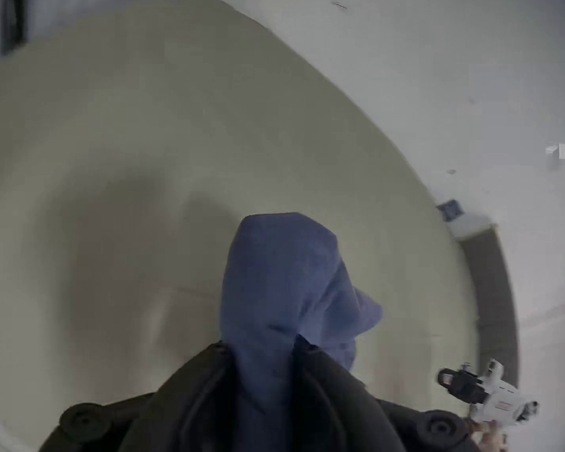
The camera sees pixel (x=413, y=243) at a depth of 23.3 in.
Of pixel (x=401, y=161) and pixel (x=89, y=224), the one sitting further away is pixel (x=401, y=161).
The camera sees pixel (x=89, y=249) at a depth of 5.4 in.
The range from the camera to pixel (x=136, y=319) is 5.6 in.
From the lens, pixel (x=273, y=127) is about 14.3 in away.
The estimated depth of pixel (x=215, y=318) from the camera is 7.3 in.
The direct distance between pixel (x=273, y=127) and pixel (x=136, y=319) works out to 13.5 in.
